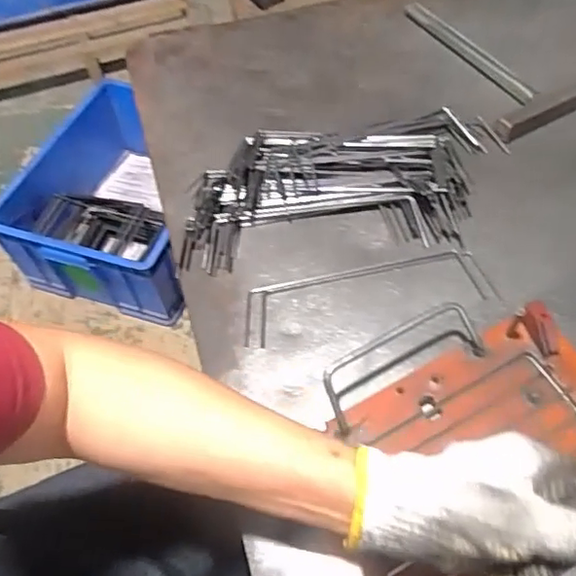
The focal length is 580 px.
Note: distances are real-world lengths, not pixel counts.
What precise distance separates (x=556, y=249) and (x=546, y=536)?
0.321 meters

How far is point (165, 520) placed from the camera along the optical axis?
52.7 centimetres

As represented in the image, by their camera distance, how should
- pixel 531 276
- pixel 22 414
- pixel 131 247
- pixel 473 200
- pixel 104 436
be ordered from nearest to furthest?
pixel 22 414, pixel 104 436, pixel 531 276, pixel 473 200, pixel 131 247

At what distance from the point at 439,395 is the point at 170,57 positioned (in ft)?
1.812

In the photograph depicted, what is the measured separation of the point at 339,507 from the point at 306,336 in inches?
8.26

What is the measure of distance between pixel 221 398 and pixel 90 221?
125.1 cm

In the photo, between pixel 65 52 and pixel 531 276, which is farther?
pixel 65 52

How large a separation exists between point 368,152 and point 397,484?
0.383m

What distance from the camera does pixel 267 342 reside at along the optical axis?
50.5cm

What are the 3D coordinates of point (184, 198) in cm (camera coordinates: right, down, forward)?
(-10.4, -9.0, 59.3)

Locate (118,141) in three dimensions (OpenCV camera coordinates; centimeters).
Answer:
(-46.1, -39.8, 161.3)

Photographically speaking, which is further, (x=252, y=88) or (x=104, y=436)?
(x=252, y=88)

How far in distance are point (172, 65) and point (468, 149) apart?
0.382m

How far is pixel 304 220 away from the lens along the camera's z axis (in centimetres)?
57.3

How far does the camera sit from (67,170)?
1554 mm

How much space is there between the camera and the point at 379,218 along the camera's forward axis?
561 millimetres

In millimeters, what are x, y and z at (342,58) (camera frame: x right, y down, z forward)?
(67, -281, 717)

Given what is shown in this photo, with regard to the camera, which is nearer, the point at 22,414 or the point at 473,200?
the point at 22,414

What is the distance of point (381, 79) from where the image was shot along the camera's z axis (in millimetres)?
687

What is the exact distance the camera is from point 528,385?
0.442m

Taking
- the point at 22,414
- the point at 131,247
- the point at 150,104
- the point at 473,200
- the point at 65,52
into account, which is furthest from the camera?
the point at 65,52

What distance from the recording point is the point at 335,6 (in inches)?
31.41

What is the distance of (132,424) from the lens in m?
0.334
